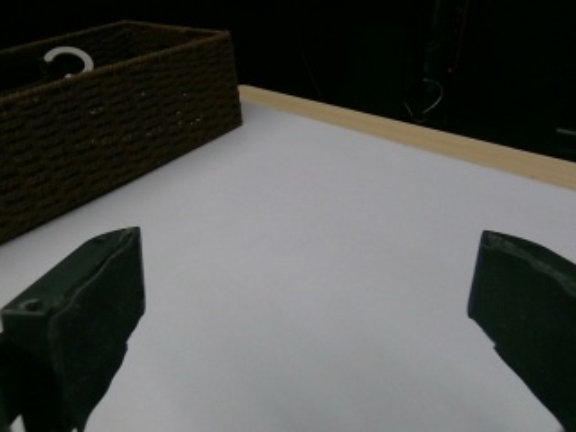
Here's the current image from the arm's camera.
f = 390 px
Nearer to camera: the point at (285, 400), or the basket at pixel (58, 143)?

The point at (285, 400).

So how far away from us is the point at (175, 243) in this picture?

~350 millimeters.

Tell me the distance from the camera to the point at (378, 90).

~1483 millimeters.

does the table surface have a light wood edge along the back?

yes, a pale wood strip

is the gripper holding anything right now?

No, there's nothing between the two fingers.

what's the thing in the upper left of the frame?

a dark brown woven basket

